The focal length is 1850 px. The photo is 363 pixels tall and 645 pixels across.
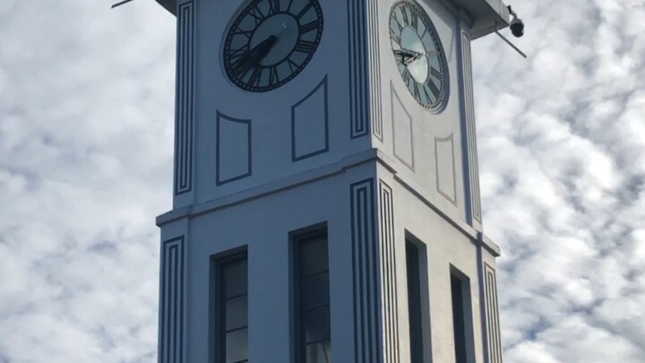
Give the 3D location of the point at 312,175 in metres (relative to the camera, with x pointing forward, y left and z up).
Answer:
(26.45, 0.15, 0.09)

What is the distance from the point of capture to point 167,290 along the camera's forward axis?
27.1 meters

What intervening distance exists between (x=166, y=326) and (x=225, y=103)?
3661 millimetres

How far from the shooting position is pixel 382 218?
25625 mm

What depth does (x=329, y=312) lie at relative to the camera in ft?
84.0

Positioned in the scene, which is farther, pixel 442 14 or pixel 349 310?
pixel 442 14

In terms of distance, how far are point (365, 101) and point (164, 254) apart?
378 centimetres

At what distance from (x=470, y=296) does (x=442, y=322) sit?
1211mm

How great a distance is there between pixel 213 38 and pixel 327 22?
2106 mm

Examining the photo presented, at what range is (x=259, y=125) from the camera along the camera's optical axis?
2756 cm

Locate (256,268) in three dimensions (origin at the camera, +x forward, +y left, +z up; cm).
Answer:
(2641, 94, -124)

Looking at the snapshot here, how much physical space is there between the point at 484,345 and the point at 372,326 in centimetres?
306

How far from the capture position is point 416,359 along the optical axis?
2586 cm

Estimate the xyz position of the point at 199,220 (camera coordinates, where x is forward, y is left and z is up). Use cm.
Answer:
(2739, 182, -58)

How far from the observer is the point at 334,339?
82.3 feet

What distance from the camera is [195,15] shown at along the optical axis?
2933 centimetres

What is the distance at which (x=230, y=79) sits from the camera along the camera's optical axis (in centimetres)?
2836

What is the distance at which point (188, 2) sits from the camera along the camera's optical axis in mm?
29516

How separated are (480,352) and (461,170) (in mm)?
3060
